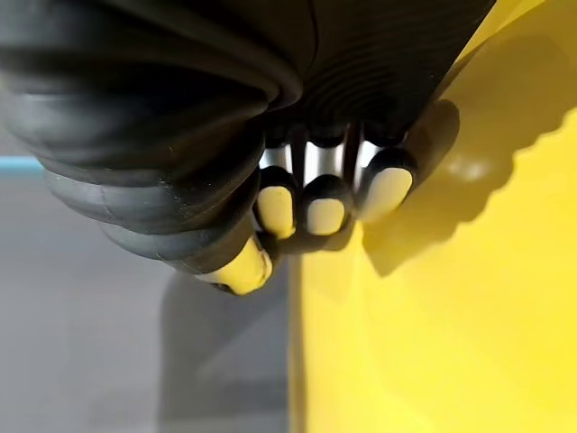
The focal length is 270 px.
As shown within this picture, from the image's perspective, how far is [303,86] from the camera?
79 mm

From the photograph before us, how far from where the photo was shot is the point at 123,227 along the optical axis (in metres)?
0.062

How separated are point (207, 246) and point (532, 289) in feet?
0.381

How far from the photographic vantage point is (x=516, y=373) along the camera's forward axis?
0.332ft

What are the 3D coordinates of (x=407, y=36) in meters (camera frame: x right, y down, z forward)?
(0.029, -0.045, 0.063)

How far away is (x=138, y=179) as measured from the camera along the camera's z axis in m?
0.051

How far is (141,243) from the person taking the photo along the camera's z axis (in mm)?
66

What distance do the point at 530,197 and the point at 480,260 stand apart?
3.1 cm

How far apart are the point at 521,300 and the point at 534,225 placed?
30mm

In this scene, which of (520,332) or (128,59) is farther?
(520,332)

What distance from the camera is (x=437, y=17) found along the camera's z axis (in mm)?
58

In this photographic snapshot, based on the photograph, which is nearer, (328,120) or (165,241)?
(165,241)

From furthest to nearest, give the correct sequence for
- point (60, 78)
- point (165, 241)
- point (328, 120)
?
point (328, 120)
point (165, 241)
point (60, 78)

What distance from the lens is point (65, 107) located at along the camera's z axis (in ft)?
0.128

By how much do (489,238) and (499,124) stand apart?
49 millimetres

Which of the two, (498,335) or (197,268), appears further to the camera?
(498,335)

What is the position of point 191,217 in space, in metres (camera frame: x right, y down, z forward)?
(-0.019, -0.002, 0.059)

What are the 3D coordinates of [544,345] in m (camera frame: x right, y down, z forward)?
(0.092, 0.041, 0.094)

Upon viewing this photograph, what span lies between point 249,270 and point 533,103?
5.10 inches

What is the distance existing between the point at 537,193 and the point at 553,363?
0.062 m

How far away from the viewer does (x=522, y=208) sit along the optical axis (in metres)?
0.111

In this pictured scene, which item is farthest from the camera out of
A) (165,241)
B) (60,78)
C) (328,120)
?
(328,120)

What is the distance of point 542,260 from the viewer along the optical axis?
0.101 meters
